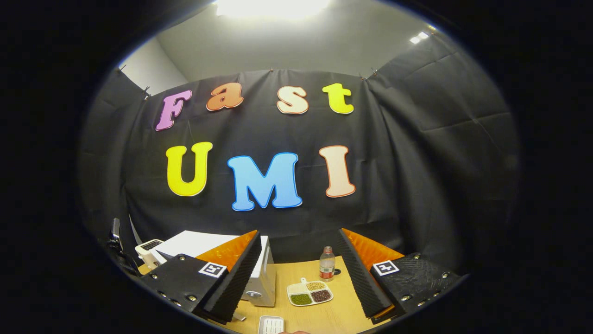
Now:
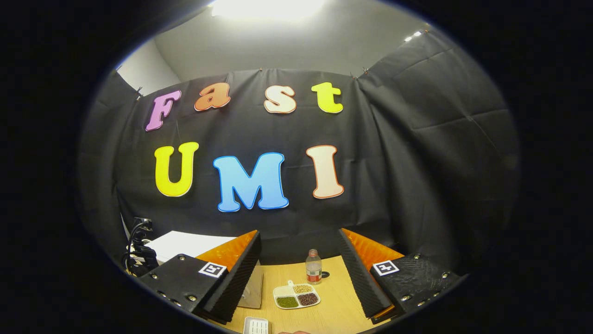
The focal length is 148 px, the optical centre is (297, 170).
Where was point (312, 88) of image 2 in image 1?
[323, 89]
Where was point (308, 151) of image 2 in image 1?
[321, 151]
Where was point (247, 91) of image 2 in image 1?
[259, 92]
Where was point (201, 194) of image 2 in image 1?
[215, 193]
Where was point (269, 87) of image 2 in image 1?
[281, 88]
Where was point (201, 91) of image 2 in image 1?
[213, 91]
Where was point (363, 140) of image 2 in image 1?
[373, 141]
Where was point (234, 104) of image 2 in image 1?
[247, 104]
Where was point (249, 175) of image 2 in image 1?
[263, 175]
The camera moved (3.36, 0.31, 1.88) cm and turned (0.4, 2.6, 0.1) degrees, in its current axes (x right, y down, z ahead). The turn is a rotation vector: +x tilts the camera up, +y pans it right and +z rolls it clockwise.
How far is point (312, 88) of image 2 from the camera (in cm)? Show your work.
In image 1: (323, 89)
Lens distortion: too large to triangulate
Estimated depth ≈ 79.2 cm
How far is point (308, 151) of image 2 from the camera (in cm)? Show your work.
In image 1: (321, 151)
Lens distortion: small
Corrected for the turn = (321, 151) rotated by (-0.4, -2.6, -0.1) degrees = (314, 152)
Disparity in x = 314 − 308 = 6 px, too small to triangulate
Estimated depth ≈ 74.0 cm
